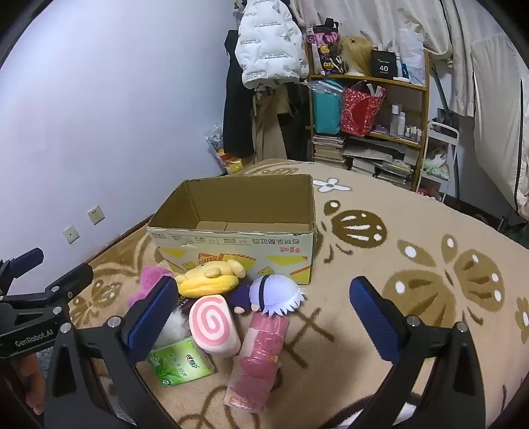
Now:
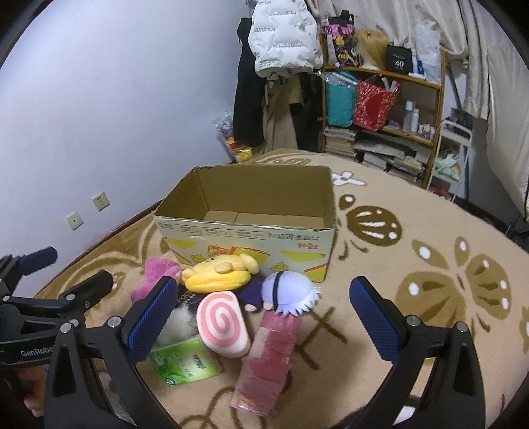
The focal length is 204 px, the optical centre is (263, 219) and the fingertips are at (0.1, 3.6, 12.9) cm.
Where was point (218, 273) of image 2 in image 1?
[208, 278]
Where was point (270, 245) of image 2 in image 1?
[256, 250]
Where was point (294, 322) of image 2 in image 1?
[281, 322]
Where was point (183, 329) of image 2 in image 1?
[178, 331]
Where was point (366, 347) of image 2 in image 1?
[353, 346]
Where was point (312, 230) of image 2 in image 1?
[292, 234]
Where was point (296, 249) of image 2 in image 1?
[280, 253]
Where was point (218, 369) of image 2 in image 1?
[210, 369]
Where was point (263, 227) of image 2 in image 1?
[247, 233]
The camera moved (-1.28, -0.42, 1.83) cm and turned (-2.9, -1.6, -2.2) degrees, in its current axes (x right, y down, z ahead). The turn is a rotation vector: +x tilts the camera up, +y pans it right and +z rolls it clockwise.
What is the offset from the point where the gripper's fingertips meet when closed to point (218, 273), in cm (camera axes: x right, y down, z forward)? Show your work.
Match in image 1: (208, 278)
Lens distortion: small
With the camera's turn undone = (208, 278) rotated by (2.9, 1.6, 2.2) degrees = (213, 265)
Shift in y = 265 - 273 = -8 px, too small to triangulate
Depth by eye ≈ 22.1 cm
Right of the camera ≈ -5.1 cm
Down from the camera ≈ 6.2 cm
From the fingertips = (right, down, depth) - fingertips = (-5.1, 6.2, 22.1) - (0.1, 3.6, 12.9) = (-5.2, 2.6, 9.2) cm
Between the fingers? no
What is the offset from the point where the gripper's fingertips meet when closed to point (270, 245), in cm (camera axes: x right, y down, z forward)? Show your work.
Match in image 1: (256, 250)
Lens distortion: small
With the camera's turn undone = (256, 250) rotated by (2.9, 1.6, 2.2) degrees = (261, 239)
Shift in x = 261 - 270 = -9 px, too small to triangulate
Depth by eye ≈ 23.9 cm
Right of the camera = (x - centre x) * depth / focal length = (270 - 263) * 23.9 / 204 = 0.8 cm
Down from the camera = (y - centre y) * depth / focal length = (245 - 219) * 23.9 / 204 = 3.0 cm
From the fingertips = (right, down, depth) - fingertips = (0.8, 3.0, 23.9) - (0.1, 3.6, 12.9) = (0.7, -0.6, 11.0) cm
Between the fingers? no
